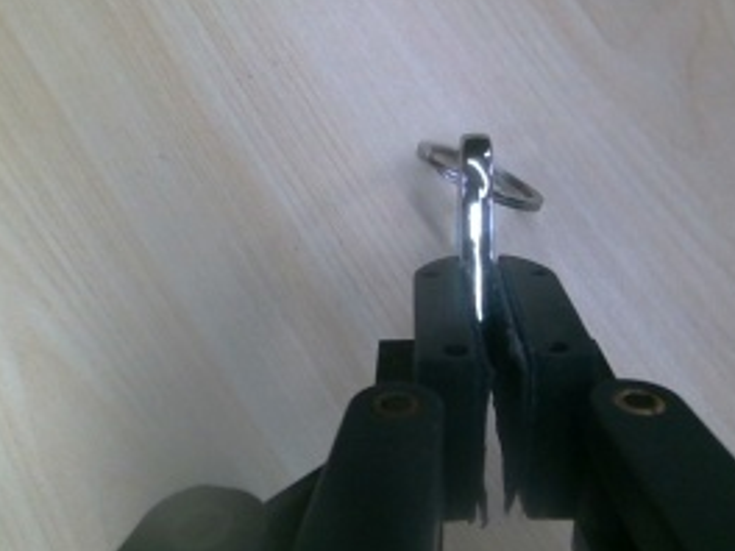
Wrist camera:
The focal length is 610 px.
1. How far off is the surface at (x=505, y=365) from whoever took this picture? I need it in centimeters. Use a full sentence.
Along the camera's viewing axis, the surface at (x=505, y=365) is 8.8 cm out.
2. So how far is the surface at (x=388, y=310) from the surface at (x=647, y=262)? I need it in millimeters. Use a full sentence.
As the crow flies, the surface at (x=388, y=310) to the surface at (x=647, y=262) is 64 mm.
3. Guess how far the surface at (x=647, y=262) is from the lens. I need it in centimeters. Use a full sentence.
Relative to the camera, the surface at (x=647, y=262) sits at a depth of 14.1 cm.
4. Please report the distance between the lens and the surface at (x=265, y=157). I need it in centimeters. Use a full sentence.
Looking through the camera, the surface at (x=265, y=157) is about 15.1 cm away.
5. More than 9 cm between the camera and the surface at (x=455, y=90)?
Yes.
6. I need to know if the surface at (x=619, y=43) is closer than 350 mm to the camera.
Yes.
